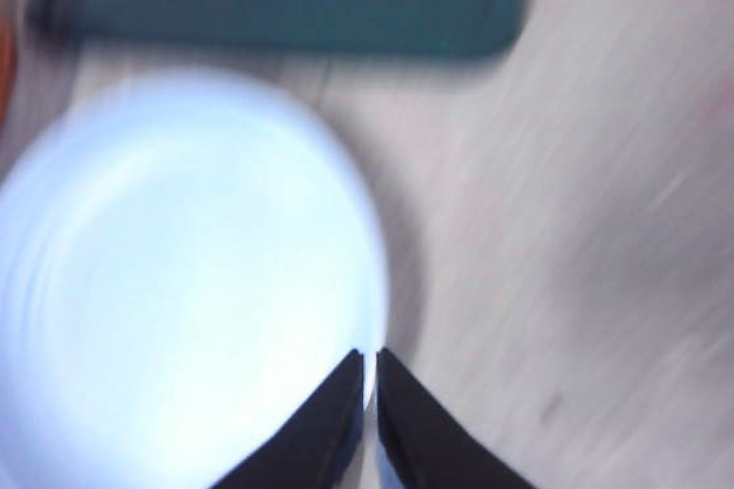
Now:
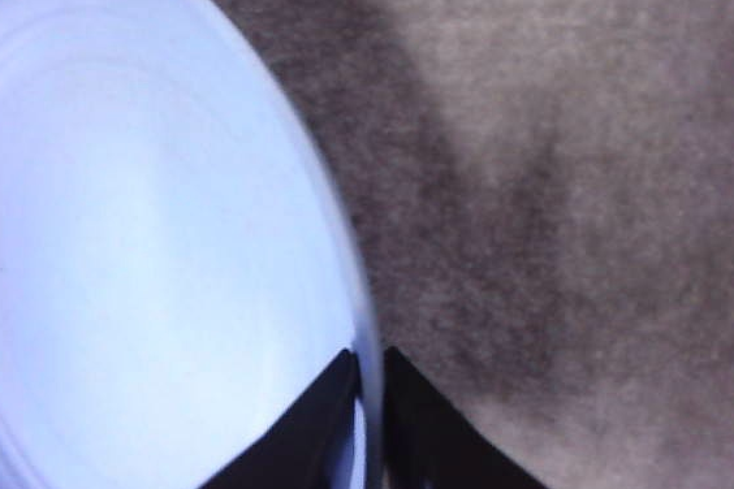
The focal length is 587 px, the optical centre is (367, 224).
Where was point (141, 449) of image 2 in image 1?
[178, 406]
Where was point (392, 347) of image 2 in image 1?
on the gripper
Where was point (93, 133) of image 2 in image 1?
[193, 202]
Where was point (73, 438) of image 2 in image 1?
[118, 407]
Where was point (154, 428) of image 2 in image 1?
[193, 389]
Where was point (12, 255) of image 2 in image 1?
[103, 277]
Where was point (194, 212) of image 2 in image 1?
[254, 249]
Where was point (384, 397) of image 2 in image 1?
on the gripper
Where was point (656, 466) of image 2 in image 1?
[500, 371]
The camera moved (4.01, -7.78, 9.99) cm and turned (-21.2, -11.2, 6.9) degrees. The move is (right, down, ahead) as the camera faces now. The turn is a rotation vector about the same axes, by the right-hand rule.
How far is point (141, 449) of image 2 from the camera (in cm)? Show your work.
In image 1: (178, 406)
Lens distortion: small
With the camera's turn undone = (178, 406) rotated by (21.2, 11.2, -6.9) degrees = (314, 193)
Disparity in y = 193 - 449 = -256 px
Pixels from centre = 193 - 224 = -31 px
Depth = (focal length · move down - pixels from centre · move ahead) / disparity = (587 · (-7.78) - (-31) · 9.99) / (-256) = (-4566.86 - (-309.69)) / (-256) = -4257.17 / (-256) = 16.6 cm
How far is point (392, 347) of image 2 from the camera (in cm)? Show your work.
In image 1: it moves with the camera, so can't triangulate
Estimated depth ≈ 12.4 cm
